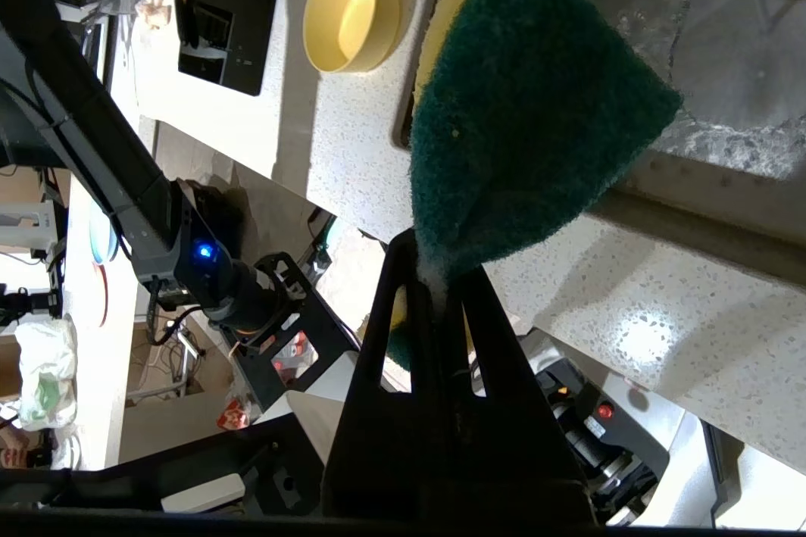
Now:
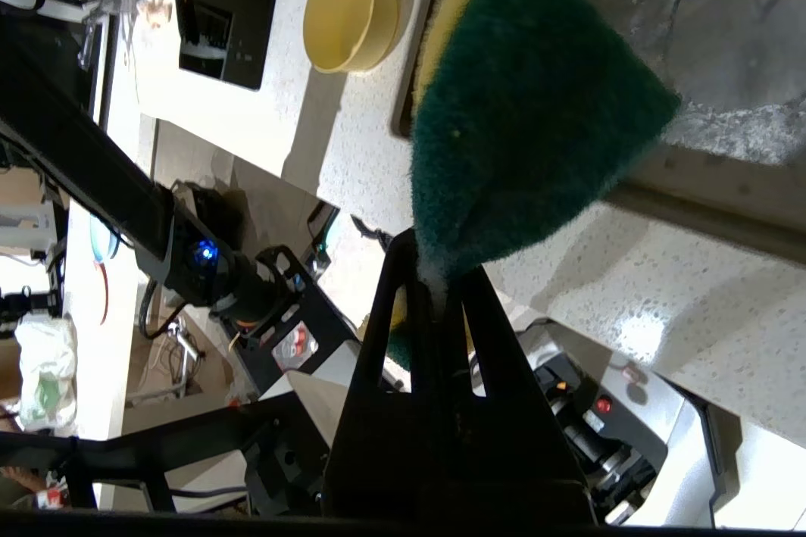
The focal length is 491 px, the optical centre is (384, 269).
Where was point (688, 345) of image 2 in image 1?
[694, 370]
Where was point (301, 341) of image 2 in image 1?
[301, 350]
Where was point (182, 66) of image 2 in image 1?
[181, 69]
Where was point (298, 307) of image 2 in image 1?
[297, 315]
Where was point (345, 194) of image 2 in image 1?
[345, 203]
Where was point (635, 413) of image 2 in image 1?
[637, 419]
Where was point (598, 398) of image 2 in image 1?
[600, 404]
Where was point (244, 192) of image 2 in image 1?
[245, 190]
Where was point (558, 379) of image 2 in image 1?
[560, 384]
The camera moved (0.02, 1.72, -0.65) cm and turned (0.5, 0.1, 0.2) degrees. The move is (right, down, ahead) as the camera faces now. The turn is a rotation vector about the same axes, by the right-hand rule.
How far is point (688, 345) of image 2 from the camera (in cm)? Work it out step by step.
Same point in image 1: (694, 370)
Lens distortion: small
Corrected for the turn = (694, 370) rotated by (-0.5, -0.1, -0.2) degrees = (694, 373)
Parallax in y = 373 − 345 = 28 px
Pixels from centre = 373 − 269 = 104 px
Depth = (focal length × move down − pixels from centre × move ahead) / parallax = (491 × 1.72 − 104 × (-0.65)) / 28 = (844.52 − (-67.6)) / 28 = 912.12 / 28 = 32.6 cm
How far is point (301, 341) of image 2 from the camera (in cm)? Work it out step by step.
Same point in image 1: (301, 350)
Lens distortion: small
Corrected for the turn = (301, 350) rotated by (-0.5, -0.1, -0.2) degrees = (300, 355)
Parallax in y = 355 − 341 = 14 px
Pixels from centre = 355 − 269 = 86 px
Depth = (focal length × move down − pixels from centre × move ahead) / parallax = (491 × 1.72 − 86 × (-0.65)) / 14 = (844.52 − (-55.9)) / 14 = 900.42 / 14 = 64.3 cm
